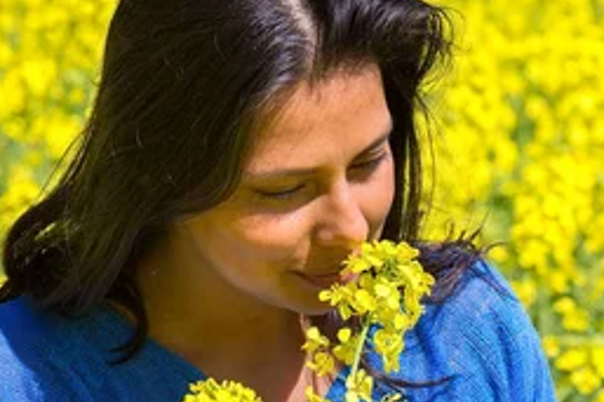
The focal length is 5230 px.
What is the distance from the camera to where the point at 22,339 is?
619cm

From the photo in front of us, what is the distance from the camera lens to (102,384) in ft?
20.4

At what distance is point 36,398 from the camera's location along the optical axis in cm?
610

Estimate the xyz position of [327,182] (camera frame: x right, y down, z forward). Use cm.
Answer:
(3, -2, 585)

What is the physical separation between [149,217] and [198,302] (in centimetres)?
28

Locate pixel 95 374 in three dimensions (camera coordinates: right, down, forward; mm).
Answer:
(-246, 207, 6229)

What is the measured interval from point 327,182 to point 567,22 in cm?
900

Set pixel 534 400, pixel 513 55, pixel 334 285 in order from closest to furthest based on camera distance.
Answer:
pixel 334 285 → pixel 534 400 → pixel 513 55

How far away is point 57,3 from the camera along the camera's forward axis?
1384 centimetres

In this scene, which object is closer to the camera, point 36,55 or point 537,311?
point 537,311

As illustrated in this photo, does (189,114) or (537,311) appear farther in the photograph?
(537,311)

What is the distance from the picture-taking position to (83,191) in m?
6.30

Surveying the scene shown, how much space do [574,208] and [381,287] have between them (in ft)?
18.3

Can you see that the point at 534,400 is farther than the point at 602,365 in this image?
No

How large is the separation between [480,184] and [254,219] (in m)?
5.52

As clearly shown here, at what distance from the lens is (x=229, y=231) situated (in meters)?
5.95

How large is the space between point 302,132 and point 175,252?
0.53 metres

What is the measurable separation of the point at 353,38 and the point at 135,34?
0.27 metres

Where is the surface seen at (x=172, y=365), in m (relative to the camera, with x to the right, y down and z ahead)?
(-0.16, 0.20, 6.27)

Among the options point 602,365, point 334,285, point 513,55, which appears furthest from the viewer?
point 513,55

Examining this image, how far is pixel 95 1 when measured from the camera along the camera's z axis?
43.6ft

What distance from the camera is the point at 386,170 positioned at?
19.8 feet

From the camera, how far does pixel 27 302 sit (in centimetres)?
632
